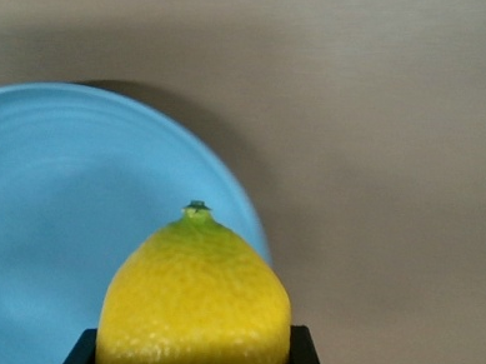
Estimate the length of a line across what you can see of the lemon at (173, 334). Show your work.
True span ≈ 5.2 cm
Endpoints: (98, 333), (289, 337)
Apparent span = √((289 − 98)² + (337 − 333)²) = 191 px
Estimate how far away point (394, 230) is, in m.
0.250
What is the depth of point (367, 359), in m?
0.272
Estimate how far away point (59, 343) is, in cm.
26.7
